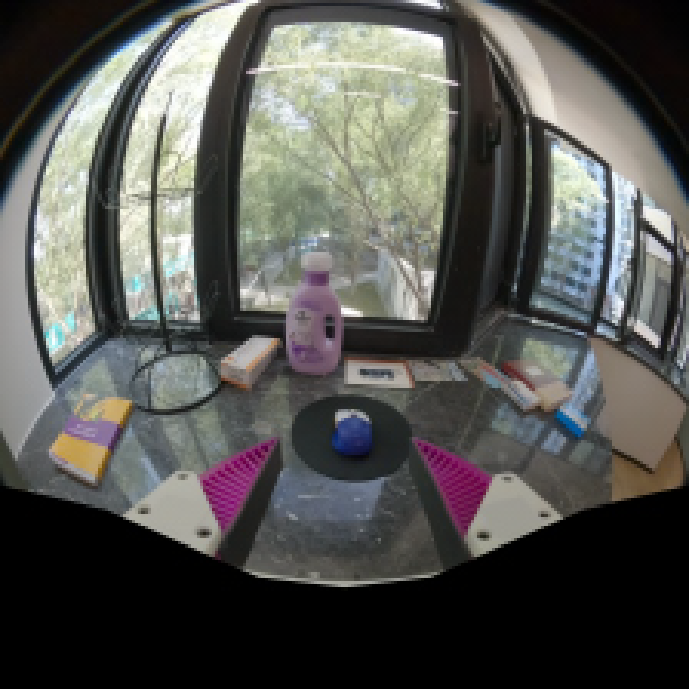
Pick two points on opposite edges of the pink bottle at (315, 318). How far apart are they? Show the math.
True size ≈ 26.5 cm
Edges: (315, 253), (315, 373)
Size in the image = 373 - 253 = 120 px
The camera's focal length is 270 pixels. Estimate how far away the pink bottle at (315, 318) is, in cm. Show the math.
Depth = focal length * true size / size in the image = 270 * 26.5 / 120 = 59.6 cm
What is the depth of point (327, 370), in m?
0.621
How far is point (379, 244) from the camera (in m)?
0.657
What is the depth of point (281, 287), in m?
0.703
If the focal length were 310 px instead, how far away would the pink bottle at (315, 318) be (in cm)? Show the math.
Depth = focal length * true size / size in the image = 310 * 26.5 / 120 = 68.5 cm
